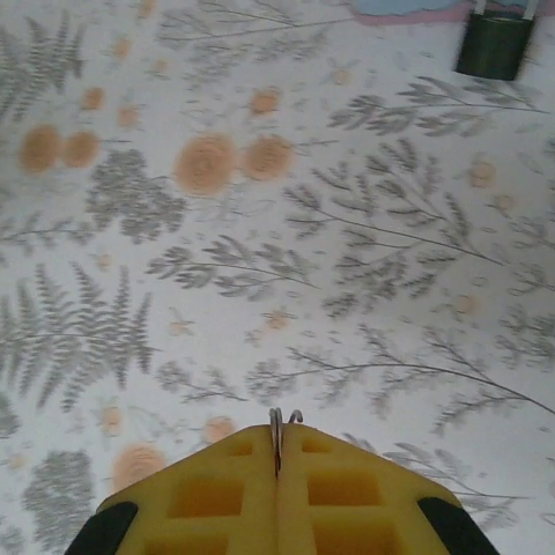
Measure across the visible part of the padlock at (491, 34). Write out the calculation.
Real size ≈ 3.1 cm
Endpoints: (464, 27), (527, 44)
Size in the image = √((527 - 464)² + (44 - 27)²) = 65 px
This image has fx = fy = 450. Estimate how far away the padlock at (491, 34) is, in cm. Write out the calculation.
Distance = focal length × real size / size in the image = 450 × 3.1 / 65 = 21.5 cm
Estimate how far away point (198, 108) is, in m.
0.298
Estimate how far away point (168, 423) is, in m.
0.263
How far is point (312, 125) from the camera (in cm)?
26.7
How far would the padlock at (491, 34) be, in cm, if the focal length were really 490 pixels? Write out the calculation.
Distance = focal length × real size / size in the image = 490 × 3.1 / 65 = 23.4 cm
